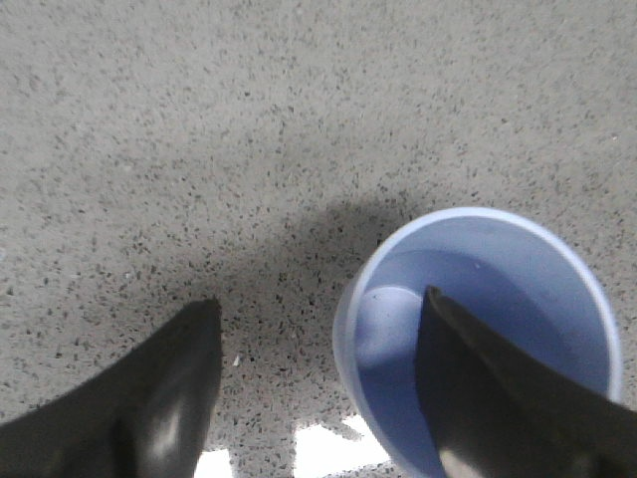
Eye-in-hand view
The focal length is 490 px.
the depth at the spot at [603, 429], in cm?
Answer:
It's roughly 6.5 centimeters from the lens.
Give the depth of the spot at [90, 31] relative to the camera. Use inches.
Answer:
Approximately 10.3 inches.
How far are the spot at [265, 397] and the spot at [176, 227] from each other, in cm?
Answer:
approx 9.1 centimeters
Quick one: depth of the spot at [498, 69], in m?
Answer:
It's about 0.279 meters away.
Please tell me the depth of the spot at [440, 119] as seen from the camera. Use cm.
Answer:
About 26.8 centimeters from the camera.
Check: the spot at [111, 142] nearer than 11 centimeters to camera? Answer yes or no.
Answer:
no
